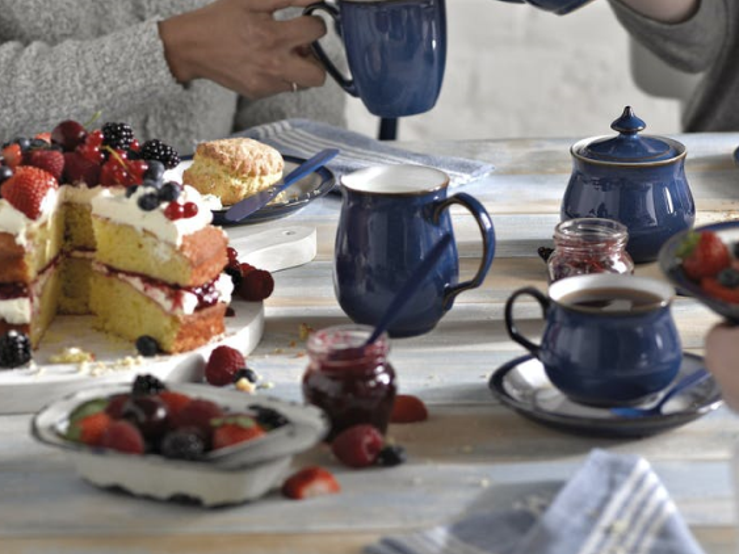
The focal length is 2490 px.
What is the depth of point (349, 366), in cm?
174.6
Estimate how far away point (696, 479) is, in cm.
170.4
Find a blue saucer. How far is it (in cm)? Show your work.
Position in the image: (588, 419)
Opposite edges: (488, 387), (712, 411)
Apparent span = √((712 − 488)² + (411 − 387)²) = 225 px
Physical span ≈ 16.2 cm
Distance from the camera = focal length × physical span / apparent span = 2490 × 16.2 / 225 = 179.3 cm
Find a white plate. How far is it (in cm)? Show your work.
Position in the image: (187, 473)
Opposite edges: (37, 439), (318, 441)
Apparent span = √((318 − 37)² + (441 − 439)²) = 281 px
Physical span ≈ 18.9 cm
Distance from the camera = focal length × physical span / apparent span = 2490 × 18.9 / 281 = 167.5 cm
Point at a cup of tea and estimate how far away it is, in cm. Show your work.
Position in the image: (604, 338)
Opposite edges: (506, 315), (683, 353)
Apparent span = √((683 − 506)² + (353 − 315)²) = 181 px
Physical span ≈ 13.0 cm
Distance from the camera = focal length × physical span / apparent span = 2490 × 13.0 / 181 = 178.8 cm
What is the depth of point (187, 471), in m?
1.657
